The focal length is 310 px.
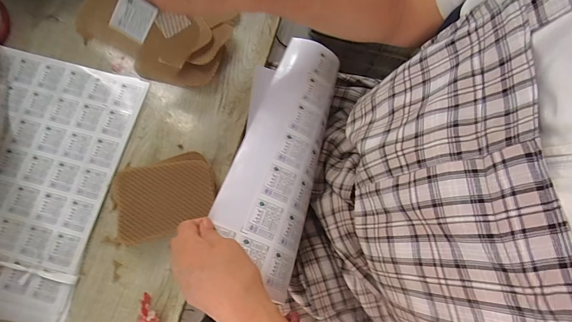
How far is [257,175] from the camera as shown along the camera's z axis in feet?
1.198

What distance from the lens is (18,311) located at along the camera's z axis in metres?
0.394

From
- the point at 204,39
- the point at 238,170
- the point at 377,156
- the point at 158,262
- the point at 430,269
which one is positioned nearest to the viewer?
the point at 430,269

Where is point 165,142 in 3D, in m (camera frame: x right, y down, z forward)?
(-0.173, -0.026, 0.452)

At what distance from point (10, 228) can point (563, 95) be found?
59.4 cm

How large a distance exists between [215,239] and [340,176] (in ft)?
0.567

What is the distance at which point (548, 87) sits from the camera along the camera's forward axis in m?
0.188

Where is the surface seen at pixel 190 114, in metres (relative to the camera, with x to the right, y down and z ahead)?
(-0.141, -0.069, 0.463)

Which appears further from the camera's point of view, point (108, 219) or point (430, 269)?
point (108, 219)

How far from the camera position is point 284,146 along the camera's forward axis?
383 millimetres

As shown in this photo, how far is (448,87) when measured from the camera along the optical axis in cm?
23.6

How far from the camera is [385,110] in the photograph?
0.292 metres

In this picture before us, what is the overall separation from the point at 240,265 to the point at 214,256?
0.026 m

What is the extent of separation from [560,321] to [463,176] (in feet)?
0.279

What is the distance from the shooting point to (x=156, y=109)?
1.524 ft

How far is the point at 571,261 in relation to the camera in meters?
0.149

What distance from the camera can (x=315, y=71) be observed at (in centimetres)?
42.6

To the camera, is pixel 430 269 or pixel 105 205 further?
pixel 105 205

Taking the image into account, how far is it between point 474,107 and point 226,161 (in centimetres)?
31.2

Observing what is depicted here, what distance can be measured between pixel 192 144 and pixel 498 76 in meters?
0.368

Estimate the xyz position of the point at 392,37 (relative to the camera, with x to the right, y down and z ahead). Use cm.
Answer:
(12.9, -14.9, 37.9)

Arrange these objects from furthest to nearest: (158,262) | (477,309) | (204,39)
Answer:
1. (204,39)
2. (158,262)
3. (477,309)
